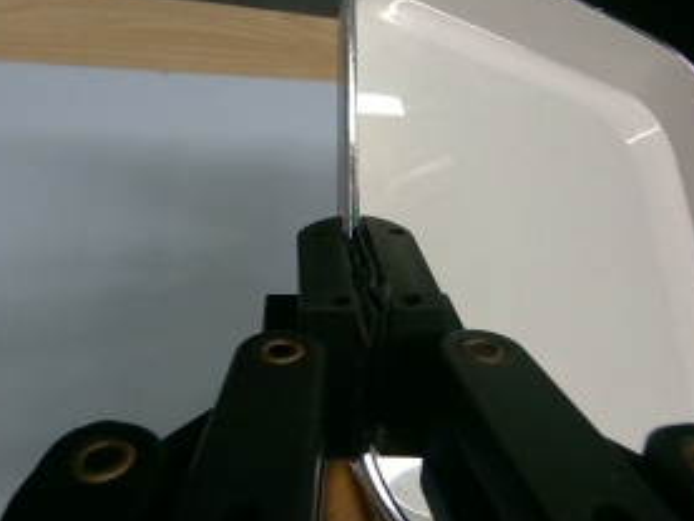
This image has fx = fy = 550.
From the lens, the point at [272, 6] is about 53.6in away.
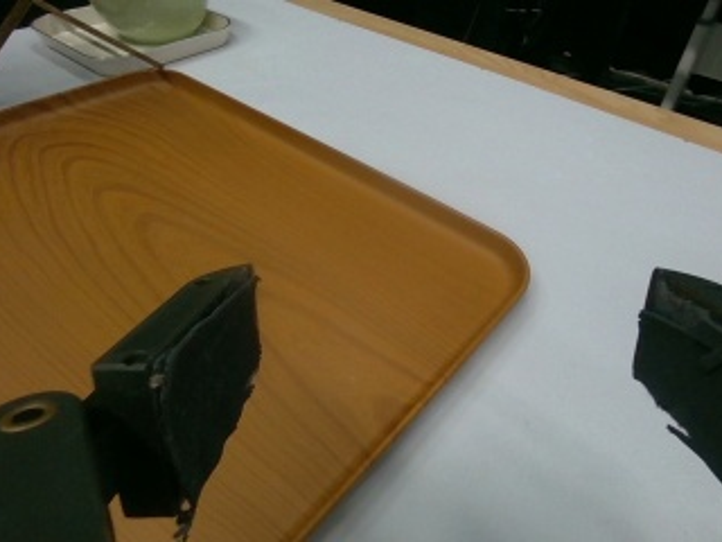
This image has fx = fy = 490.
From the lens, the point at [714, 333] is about 2.7in away.
